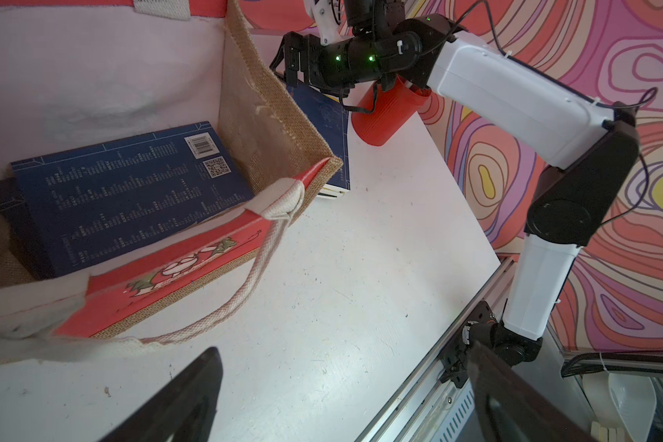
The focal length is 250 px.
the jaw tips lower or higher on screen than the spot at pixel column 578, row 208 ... Lower
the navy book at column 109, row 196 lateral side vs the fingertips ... Left
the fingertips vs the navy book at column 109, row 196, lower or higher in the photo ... Lower
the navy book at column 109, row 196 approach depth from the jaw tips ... 17.6 centimeters
